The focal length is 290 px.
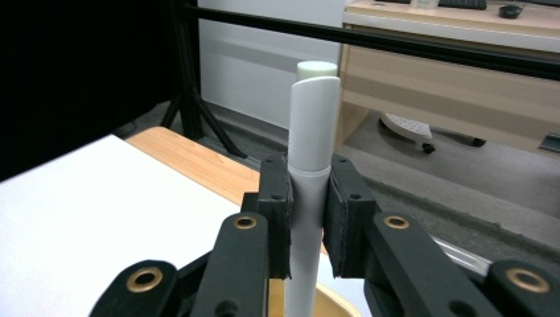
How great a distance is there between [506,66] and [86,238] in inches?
37.96

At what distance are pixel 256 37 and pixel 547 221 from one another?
5.197ft

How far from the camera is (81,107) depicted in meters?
1.255

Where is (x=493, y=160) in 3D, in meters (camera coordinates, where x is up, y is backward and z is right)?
(-0.013, -1.596, 1.198)

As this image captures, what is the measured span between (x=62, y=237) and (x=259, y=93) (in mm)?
1377

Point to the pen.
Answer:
(313, 164)

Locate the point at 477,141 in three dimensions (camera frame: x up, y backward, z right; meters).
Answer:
(0.096, -1.690, 1.174)

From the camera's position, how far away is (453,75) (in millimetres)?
1097

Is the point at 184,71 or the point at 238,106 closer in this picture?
the point at 184,71

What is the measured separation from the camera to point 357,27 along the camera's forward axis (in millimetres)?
1176

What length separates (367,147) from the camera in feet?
5.525

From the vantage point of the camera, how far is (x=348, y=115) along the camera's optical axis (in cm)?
157.3

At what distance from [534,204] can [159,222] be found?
1.648m

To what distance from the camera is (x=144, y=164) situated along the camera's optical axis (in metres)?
0.484

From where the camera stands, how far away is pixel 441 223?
1228mm

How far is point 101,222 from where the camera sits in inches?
14.98

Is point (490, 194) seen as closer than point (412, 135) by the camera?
Yes

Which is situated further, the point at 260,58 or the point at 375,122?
the point at 375,122
